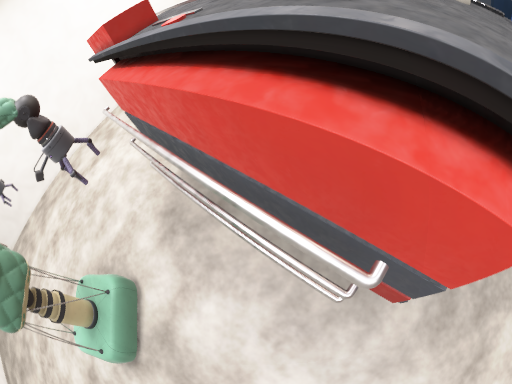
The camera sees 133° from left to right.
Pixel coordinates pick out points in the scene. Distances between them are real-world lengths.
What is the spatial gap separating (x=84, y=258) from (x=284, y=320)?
1.564m

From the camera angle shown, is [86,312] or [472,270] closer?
[472,270]

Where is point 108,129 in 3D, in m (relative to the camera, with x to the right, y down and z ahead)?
(-1.898, -0.804, 2.322)

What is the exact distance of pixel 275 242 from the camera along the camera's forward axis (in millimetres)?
1053

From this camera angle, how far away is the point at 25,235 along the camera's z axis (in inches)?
73.53

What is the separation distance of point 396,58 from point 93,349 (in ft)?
4.623

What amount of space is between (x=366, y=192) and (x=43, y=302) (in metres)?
1.251

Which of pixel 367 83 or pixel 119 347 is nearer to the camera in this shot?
pixel 367 83

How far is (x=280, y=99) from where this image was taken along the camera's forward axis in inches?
11.02

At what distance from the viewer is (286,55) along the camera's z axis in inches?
13.85

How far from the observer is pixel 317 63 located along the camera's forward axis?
12.32 inches

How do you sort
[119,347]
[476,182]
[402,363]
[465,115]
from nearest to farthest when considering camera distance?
1. [476,182]
2. [465,115]
3. [402,363]
4. [119,347]

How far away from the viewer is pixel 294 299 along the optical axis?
0.887 meters

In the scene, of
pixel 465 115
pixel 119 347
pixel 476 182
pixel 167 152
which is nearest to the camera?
pixel 476 182

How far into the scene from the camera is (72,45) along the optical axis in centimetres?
167.8

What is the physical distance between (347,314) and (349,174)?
0.803 m

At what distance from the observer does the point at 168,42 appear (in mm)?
352

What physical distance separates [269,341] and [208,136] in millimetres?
861

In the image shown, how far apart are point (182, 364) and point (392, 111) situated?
1.242 meters

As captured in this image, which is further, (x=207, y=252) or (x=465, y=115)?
(x=207, y=252)

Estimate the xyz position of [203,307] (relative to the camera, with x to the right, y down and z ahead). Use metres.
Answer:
(-0.258, 0.567, 0.962)

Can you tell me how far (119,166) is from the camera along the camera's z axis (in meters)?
1.776

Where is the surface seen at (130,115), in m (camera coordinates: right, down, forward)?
(-0.660, -0.402, 0.983)
